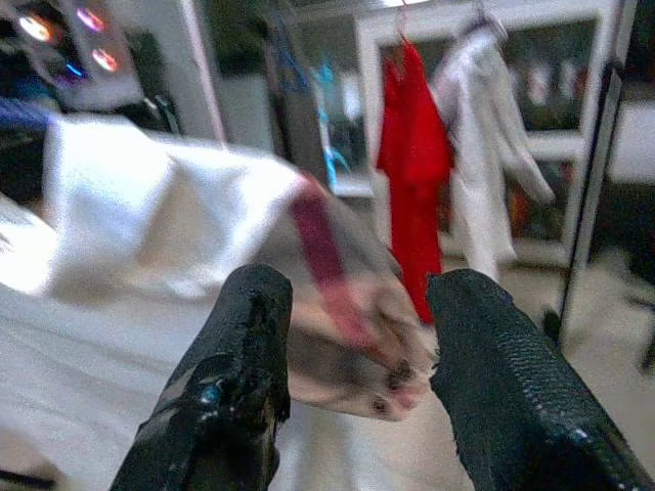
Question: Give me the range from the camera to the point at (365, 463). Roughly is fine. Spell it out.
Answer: Eighty-seven centimetres.

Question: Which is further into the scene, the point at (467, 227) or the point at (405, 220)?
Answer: The point at (405, 220).

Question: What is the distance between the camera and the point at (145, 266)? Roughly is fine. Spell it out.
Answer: Nineteen centimetres.

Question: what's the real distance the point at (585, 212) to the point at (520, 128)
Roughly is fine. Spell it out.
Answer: Twenty-four centimetres.

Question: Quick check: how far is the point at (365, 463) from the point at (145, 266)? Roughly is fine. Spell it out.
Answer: Eighty-three centimetres.

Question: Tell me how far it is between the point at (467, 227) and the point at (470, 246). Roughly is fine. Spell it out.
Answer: Four centimetres.

